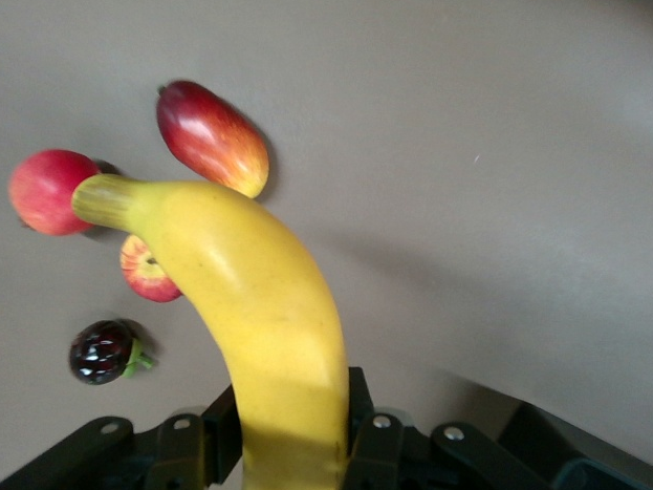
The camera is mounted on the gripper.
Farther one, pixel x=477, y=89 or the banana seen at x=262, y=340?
pixel x=477, y=89
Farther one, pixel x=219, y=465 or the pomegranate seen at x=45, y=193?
pomegranate seen at x=45, y=193
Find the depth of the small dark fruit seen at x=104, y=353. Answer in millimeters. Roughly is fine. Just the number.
377
